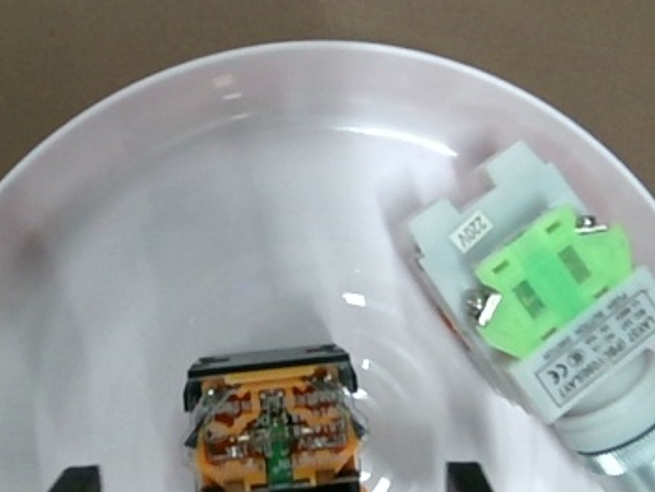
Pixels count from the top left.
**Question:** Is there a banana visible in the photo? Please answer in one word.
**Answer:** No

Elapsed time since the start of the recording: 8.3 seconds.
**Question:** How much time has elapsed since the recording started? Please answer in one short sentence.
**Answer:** The elapsed time is 8.3 seconds.

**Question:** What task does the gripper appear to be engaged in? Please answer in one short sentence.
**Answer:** The gripper appears to be positioned to pick up an electrical component from a white dish.

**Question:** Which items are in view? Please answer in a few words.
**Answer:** Two electrical components, a white round dish, gripper tips, a brown surface.

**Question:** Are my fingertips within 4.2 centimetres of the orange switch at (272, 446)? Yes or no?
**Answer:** Yes

